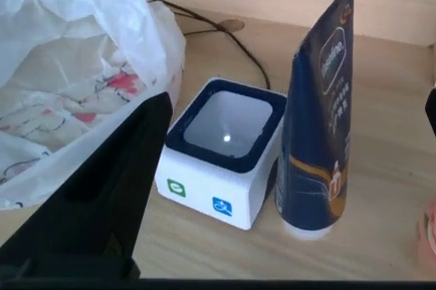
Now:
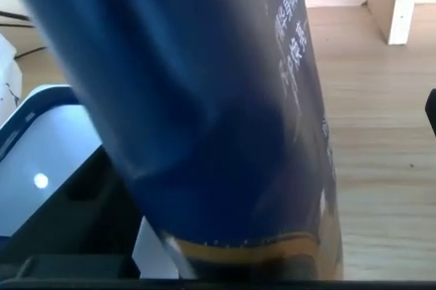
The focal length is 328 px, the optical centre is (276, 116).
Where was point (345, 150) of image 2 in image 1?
[372, 153]
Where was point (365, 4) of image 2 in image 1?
[431, 46]
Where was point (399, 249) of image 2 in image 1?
[381, 214]
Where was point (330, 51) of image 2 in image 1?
[388, 81]
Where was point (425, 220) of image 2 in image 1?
[404, 205]
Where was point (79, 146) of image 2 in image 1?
[233, 115]
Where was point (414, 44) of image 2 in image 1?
out of view
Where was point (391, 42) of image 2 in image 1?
out of view
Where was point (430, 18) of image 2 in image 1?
out of view
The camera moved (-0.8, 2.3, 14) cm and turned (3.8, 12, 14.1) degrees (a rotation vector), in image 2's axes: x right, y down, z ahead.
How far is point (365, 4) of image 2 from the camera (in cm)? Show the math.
Same point in image 1: (431, 46)
Lens distortion: small
Corrected for the turn = (431, 46) rotated by (-3.8, -12, -14.1) degrees = (336, 47)
Disparity in y = 47 - 4 = 43 px
Pixels from centre = 47 - 116 = -69 px
Depth = (focal length * move down - pixels from centre * move ahead) / disparity = (328 * 2.3 - (-69) * 14) / 43 = (754.4 - (-966)) / 43 = 1720.4 / 43 = 40.0 cm
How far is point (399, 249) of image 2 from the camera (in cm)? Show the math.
Same point in image 1: (381, 214)
Lens distortion: small
Corrected for the turn = (381, 214) rotated by (-3.8, -12, -14.1) degrees = (333, 213)
Disparity in x = 333 - 399 = -66 px
Pixels from centre = 333 - 276 = 57 px
Depth = (focal length * move right - pixels from centre * move ahead) / disparity = (328 * (-0.8) - 57 * 14) / (-66) = (-262.4 - 798) / (-66) = -1060.4 / (-66) = 16.1 cm
